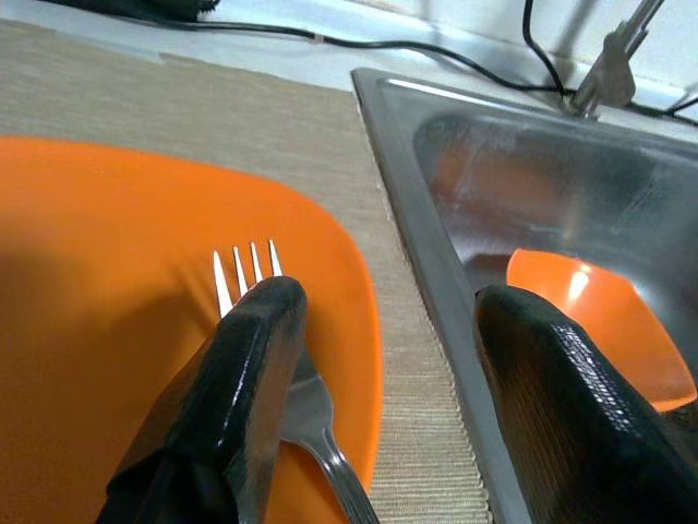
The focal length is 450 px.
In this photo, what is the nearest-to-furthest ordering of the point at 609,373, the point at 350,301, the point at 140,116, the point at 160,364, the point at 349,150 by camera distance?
the point at 609,373
the point at 160,364
the point at 350,301
the point at 140,116
the point at 349,150

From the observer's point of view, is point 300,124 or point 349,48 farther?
point 349,48

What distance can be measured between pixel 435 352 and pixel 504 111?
1.068ft

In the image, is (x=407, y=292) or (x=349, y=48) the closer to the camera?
(x=407, y=292)

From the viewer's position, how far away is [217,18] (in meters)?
0.39

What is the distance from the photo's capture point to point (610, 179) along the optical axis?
1.595 feet

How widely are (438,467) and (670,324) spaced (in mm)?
538

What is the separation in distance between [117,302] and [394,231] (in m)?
0.14

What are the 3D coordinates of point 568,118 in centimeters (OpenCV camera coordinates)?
(22.4, -14.9, 45.7)

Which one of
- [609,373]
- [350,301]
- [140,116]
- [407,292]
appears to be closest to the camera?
[609,373]

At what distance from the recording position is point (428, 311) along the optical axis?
19.9cm

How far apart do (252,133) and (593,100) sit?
0.36 metres

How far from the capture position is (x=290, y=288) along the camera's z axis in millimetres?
101

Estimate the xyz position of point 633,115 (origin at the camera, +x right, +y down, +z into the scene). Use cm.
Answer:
(34.0, -17.8, 53.2)

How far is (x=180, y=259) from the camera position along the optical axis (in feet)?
0.56

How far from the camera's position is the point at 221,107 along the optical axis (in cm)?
28.5

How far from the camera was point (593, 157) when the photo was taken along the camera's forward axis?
465 mm

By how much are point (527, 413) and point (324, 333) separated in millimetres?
92

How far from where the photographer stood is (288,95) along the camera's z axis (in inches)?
12.77

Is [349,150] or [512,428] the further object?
[349,150]

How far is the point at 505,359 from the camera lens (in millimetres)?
86

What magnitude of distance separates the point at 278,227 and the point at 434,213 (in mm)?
107

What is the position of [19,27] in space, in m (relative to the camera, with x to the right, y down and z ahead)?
(-0.220, -0.154, 0.290)
